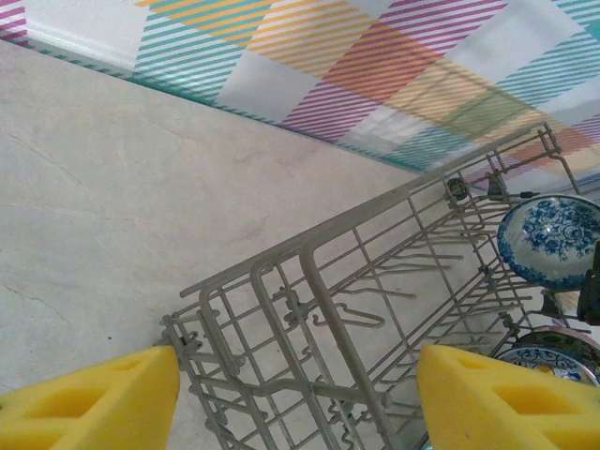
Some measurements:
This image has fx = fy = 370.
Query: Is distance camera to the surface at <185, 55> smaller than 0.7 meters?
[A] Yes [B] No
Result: A
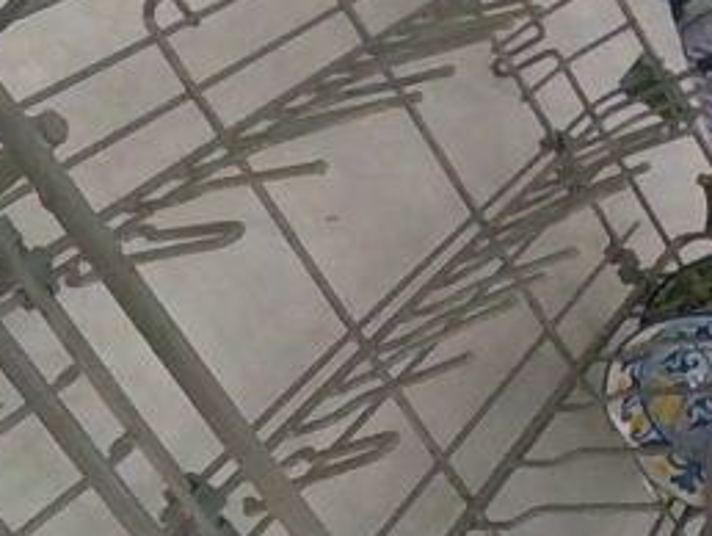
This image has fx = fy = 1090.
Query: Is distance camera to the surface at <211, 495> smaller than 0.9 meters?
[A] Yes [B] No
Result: A
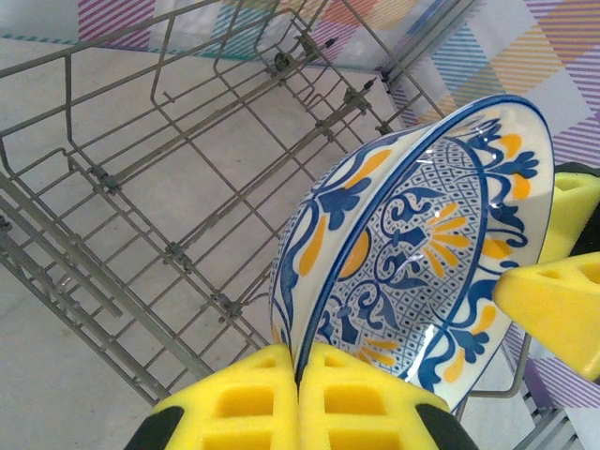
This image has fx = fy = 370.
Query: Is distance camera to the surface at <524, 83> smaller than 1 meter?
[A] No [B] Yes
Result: B
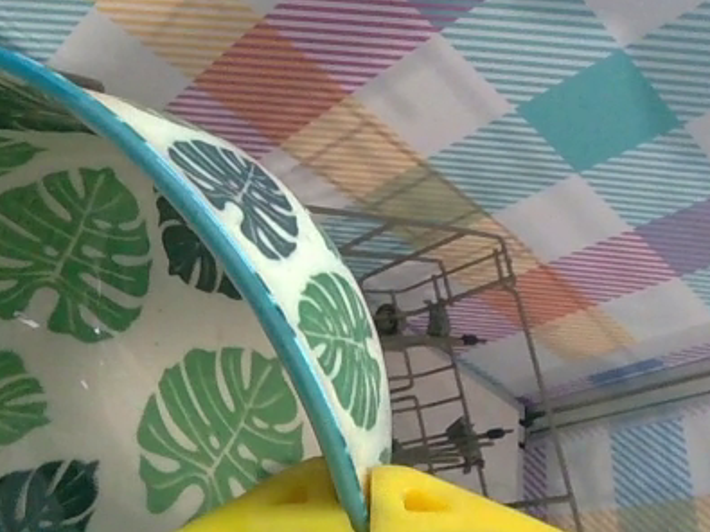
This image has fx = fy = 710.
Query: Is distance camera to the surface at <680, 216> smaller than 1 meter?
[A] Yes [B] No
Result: A
